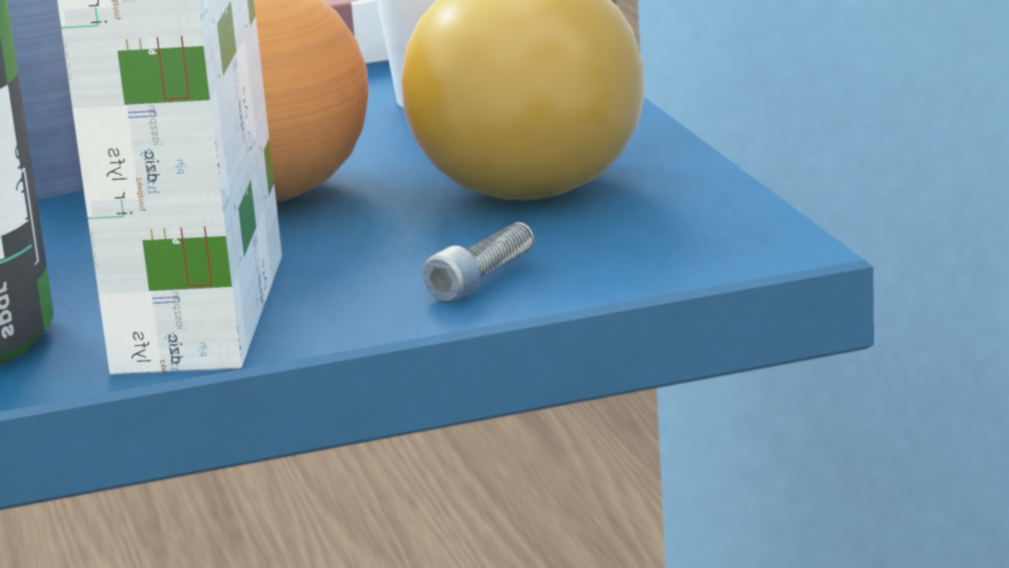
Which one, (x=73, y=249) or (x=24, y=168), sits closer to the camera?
(x=24, y=168)

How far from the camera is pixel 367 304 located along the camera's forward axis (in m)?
0.711

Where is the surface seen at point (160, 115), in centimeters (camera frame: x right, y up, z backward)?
(-9.5, 4.6, -64.2)

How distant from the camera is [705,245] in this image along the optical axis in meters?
0.738

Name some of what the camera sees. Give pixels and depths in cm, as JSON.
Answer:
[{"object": "bolt", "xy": [474, 262], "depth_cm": 70.5}]

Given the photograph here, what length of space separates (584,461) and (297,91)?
1287mm

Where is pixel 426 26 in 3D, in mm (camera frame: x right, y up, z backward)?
(-26, 85, -771)

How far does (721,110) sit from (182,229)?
74.0 centimetres

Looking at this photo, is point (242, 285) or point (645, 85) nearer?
point (242, 285)

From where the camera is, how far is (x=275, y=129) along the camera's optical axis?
0.767 metres

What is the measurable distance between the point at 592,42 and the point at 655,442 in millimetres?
1319

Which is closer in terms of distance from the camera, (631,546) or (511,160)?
(511,160)

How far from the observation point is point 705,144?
0.836 m

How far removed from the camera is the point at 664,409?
1.555 m

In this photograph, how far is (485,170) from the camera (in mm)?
764

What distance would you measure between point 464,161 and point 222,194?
0.431 feet

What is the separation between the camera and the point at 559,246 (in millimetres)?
747

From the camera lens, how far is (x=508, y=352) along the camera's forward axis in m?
0.690
